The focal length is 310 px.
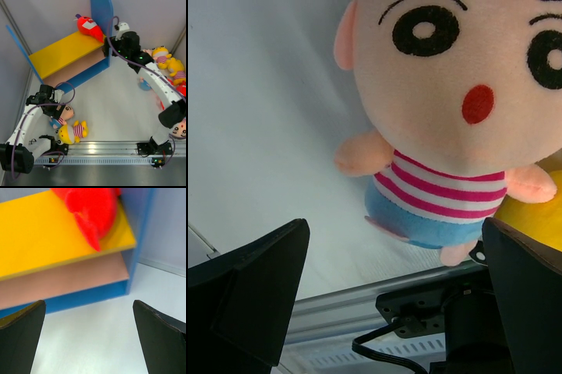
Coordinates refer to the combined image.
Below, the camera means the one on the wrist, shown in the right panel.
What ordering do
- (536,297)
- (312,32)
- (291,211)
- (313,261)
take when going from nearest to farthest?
(536,297) → (312,32) → (291,211) → (313,261)

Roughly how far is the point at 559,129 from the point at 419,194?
74 millimetres

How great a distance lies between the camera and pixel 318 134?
234mm

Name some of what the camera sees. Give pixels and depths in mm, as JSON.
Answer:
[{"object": "doll", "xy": [466, 101], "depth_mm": 110}]

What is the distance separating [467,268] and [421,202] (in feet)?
0.49

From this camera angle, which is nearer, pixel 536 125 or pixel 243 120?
pixel 536 125

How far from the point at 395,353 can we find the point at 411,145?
0.33 metres

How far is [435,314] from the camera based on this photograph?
0.32 m

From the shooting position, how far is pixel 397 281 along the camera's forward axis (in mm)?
312

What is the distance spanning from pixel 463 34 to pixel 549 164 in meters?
0.15

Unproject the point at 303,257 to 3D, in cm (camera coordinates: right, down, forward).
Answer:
(-3.4, 3.3, 14.5)

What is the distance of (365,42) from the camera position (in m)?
0.12

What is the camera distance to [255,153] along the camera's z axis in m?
0.25

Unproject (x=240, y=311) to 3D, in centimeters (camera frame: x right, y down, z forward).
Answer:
(-3.9, 3.6, 8.9)

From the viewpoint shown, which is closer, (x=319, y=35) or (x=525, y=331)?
(x=525, y=331)

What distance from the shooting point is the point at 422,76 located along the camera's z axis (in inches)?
4.36

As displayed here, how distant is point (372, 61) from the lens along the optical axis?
12.1cm

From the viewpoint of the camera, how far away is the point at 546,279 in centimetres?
8.2
